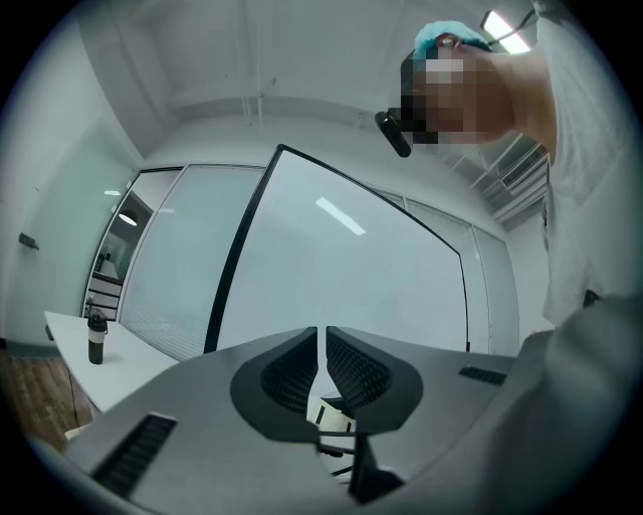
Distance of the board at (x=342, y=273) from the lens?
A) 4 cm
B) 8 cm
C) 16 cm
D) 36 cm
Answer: D
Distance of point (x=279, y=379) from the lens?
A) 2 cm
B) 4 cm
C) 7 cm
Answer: C
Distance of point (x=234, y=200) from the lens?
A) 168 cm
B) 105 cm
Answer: B
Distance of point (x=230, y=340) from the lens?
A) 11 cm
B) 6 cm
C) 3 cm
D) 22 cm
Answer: D
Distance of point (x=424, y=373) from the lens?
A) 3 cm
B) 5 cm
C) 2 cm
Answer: B
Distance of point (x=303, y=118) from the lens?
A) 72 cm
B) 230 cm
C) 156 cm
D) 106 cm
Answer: C
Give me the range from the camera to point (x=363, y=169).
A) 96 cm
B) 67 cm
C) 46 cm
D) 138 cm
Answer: D
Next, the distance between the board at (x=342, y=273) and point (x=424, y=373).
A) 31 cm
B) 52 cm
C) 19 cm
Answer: A
